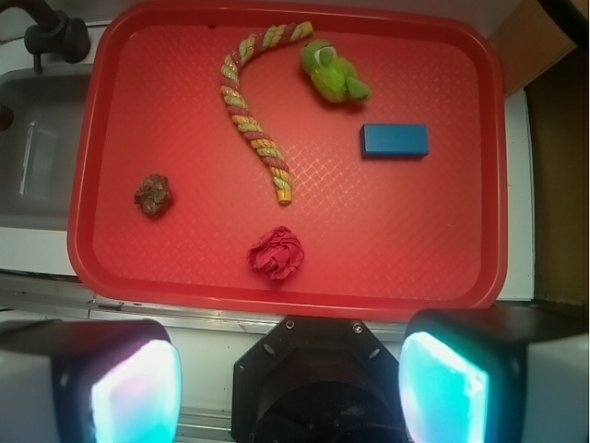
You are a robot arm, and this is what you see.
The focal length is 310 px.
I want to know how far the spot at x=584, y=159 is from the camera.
9.3 inches.
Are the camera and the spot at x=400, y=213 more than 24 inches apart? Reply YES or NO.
NO
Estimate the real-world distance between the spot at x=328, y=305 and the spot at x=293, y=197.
approx 4.1 inches
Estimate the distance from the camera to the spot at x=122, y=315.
Maybe 11.4 inches.
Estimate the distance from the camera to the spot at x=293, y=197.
It's 11.5 inches away.
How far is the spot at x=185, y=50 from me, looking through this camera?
I'd estimate 12.3 inches.
